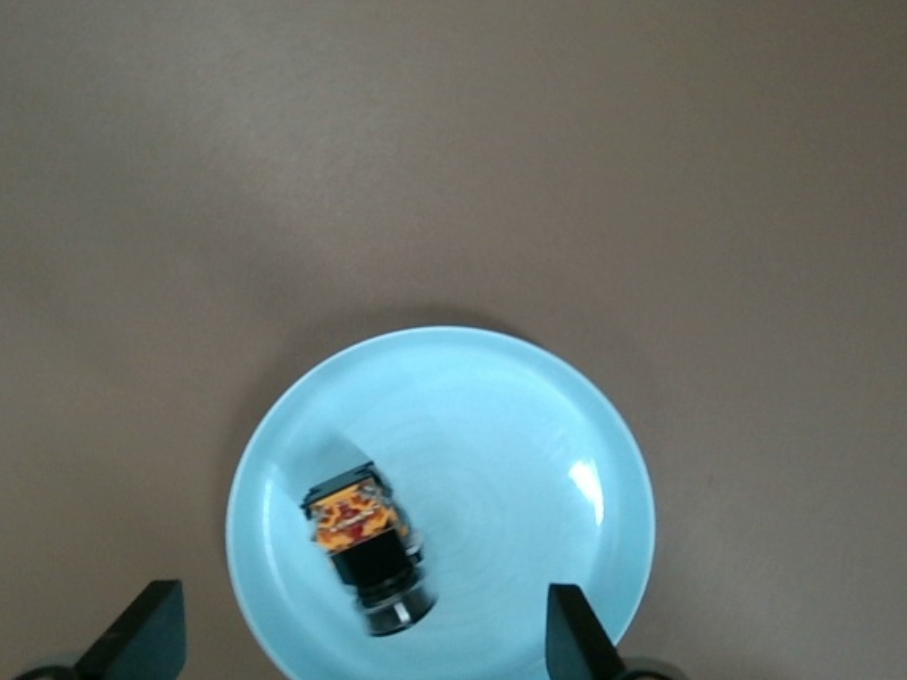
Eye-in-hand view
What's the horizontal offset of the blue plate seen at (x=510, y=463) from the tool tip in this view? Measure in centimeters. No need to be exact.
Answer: Around 6 centimeters to the right.
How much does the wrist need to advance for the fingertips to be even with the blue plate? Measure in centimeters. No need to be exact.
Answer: 12 centimeters ahead.
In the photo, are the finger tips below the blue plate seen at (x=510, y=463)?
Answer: Yes.
